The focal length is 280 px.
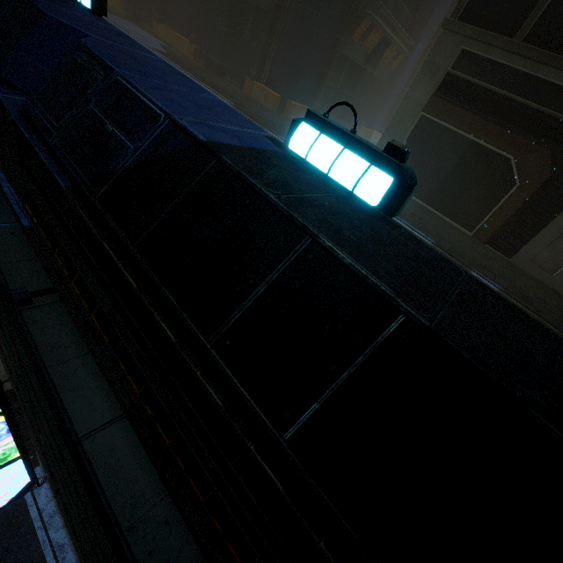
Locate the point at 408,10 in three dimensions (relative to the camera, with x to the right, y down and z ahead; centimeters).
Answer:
(863, -1842, 1911)

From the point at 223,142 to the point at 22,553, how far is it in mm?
14395

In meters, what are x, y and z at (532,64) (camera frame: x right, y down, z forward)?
(9.21, -7.96, 10.33)

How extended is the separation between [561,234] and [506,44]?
748cm

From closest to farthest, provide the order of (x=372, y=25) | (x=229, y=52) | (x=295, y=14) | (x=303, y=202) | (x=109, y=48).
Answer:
(x=303, y=202) < (x=109, y=48) < (x=295, y=14) < (x=372, y=25) < (x=229, y=52)

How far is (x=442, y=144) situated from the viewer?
1270cm

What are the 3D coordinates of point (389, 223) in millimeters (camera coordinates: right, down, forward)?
(901, -482, 2354)

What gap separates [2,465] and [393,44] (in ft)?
87.9

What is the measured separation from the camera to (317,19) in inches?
594

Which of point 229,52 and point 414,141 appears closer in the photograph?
point 414,141

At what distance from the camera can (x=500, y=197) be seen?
11.8 meters

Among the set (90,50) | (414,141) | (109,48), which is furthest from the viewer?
(414,141)

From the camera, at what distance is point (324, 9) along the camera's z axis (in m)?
15.0

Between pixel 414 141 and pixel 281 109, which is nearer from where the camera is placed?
pixel 414 141

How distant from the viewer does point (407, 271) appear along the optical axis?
5.75 feet

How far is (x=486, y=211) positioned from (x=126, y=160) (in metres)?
14.4

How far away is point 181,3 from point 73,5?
23.2m

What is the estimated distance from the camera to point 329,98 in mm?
19672

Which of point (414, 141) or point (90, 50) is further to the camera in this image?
point (414, 141)

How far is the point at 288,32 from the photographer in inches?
629

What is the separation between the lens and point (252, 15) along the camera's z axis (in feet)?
55.6

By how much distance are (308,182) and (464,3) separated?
50.2ft

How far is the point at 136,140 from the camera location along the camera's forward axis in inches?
90.3
